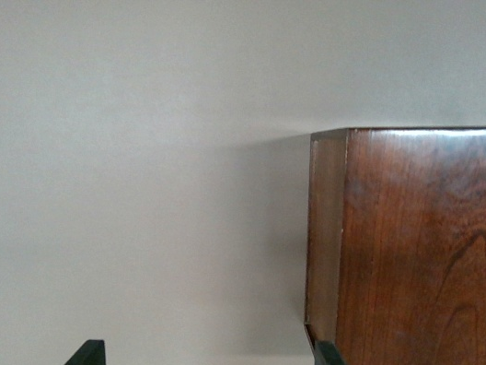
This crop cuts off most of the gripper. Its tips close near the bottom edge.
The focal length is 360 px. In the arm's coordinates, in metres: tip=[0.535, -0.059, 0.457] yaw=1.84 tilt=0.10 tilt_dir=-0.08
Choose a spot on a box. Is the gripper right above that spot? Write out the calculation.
Box: pixel (433, 266)
Spot straight below the gripper: (235, 213)
Error right in the image ≈ 0.235 m
Error up in the image ≈ -0.035 m
Image right, in the arm's axes = (cos(yaw), sin(yaw)) = (cos(1.84), sin(1.84)) = (-0.266, 0.964)
Image up, in the arm's axes = (-sin(yaw), cos(yaw)) = (-0.964, -0.266)
Move = error right × image right + error up × image up = 0.235 × (-0.266, 0.964) + (-0.035) × (-0.964, -0.266) = (-0.029, 0.236) m
Target = tip + move = (0.535, -0.059) + (-0.029, 0.236) = (0.506, 0.177) m
Length of the move = √((-0.029)² + 0.236²) = 0.238 m
Lined up (within 0.02 m)? 0.238 ≥ 0.02, so no
